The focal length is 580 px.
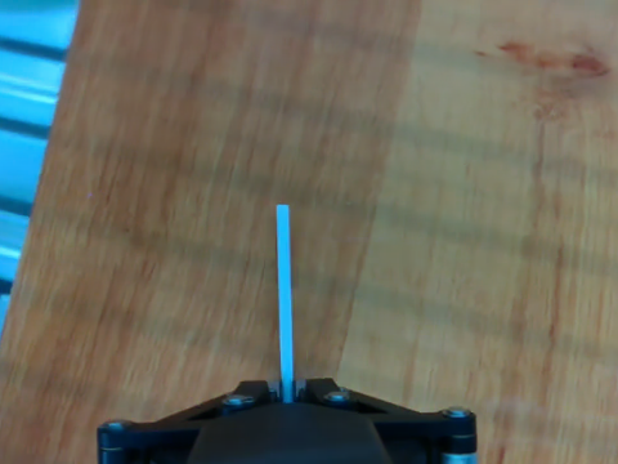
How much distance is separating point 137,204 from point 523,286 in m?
0.190

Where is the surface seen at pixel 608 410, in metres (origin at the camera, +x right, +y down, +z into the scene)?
(0.140, 0.084, 0.276)

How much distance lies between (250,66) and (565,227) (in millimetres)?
169

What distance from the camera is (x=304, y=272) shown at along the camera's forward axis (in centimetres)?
28.1

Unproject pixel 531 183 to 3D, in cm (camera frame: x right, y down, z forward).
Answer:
(10.5, -2.3, 28.0)

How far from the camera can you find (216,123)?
0.284m

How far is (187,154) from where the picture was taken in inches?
11.17

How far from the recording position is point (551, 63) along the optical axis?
0.281 meters

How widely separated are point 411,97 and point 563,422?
16.9cm

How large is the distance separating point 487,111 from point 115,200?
18.5 cm

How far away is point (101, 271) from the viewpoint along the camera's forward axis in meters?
0.283

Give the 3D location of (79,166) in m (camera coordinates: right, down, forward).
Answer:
(-0.113, -0.032, 0.285)

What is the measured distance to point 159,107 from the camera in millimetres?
285

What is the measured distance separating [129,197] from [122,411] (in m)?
0.104

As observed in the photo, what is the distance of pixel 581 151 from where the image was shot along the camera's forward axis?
0.280 metres

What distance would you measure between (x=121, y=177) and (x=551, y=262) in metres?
0.211

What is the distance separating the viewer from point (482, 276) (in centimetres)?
27.9

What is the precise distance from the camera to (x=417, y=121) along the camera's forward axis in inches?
11.11
